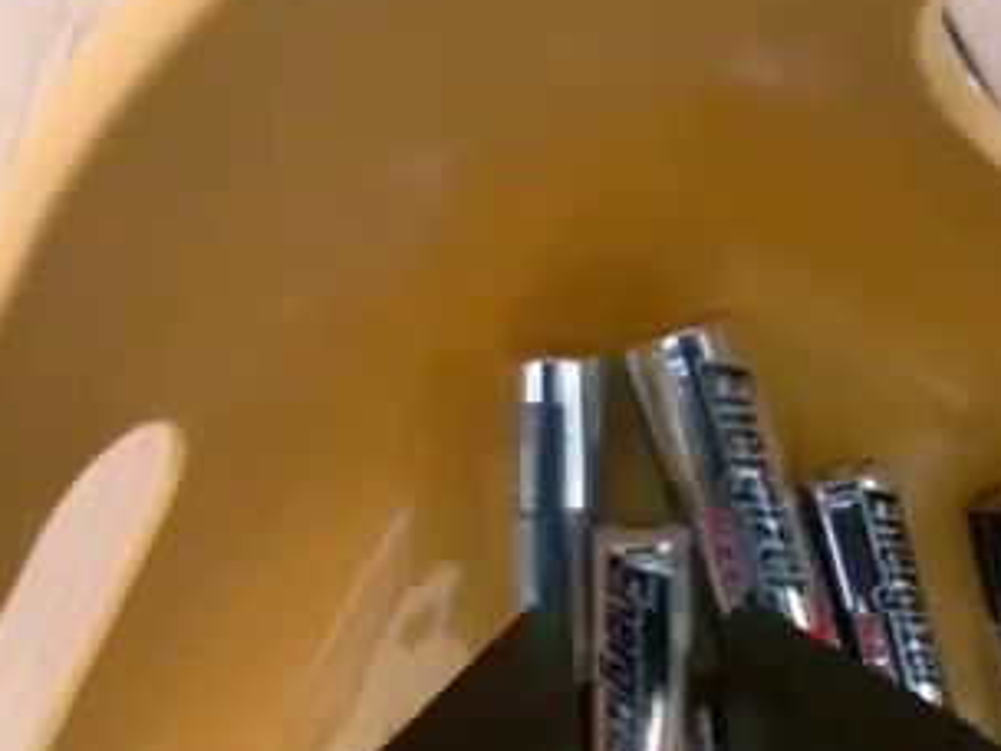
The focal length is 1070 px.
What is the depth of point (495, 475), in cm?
13.0
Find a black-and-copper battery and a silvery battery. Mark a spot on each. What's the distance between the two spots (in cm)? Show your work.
Black-and-copper battery: at (851, 499), depth ~ 12.1 cm
Silvery battery: at (696, 387), depth ~ 11.6 cm
Gap across the image ~ 2.2 cm
Depth gap = 12.1 - 11.6 = 0.5 cm
Distance = sqrt(gap across the image**2 + depth gap**2) = sqrt(2.2**2 + 0.5**2) = 2.3 cm
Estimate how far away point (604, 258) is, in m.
0.12
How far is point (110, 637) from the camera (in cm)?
13.1
